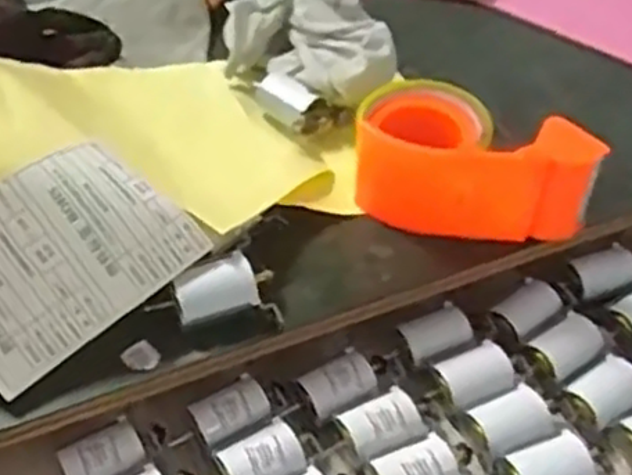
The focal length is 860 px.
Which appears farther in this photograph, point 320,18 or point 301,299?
point 320,18

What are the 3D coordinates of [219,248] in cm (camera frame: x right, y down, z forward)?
(-5.9, 0.7, 52.7)

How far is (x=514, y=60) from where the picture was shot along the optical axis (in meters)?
0.747

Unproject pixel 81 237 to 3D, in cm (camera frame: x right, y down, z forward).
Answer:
(-13.3, 0.0, 48.3)

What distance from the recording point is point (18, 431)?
0.471 meters

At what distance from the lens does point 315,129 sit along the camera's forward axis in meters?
0.642

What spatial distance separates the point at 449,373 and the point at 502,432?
50 millimetres

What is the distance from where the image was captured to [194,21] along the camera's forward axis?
0.736 m

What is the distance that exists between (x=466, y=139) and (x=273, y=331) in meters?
0.180

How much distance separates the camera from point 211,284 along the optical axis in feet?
1.655

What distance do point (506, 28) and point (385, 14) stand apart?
0.355 ft

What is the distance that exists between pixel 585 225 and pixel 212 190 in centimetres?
28.6

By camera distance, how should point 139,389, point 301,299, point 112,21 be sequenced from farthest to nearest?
point 112,21 → point 301,299 → point 139,389

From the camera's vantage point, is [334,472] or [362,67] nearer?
[334,472]

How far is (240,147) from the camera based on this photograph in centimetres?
69.4

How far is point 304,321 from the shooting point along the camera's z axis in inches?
21.11

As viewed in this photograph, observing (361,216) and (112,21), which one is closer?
(361,216)

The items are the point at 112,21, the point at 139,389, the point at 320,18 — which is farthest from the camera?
the point at 112,21

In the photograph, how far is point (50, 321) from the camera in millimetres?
475

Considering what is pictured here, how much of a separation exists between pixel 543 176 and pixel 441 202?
0.068 m

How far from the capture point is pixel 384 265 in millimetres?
561

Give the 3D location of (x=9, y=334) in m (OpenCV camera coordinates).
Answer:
(-0.170, 0.054, 0.470)

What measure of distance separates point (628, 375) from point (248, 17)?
0.387 meters
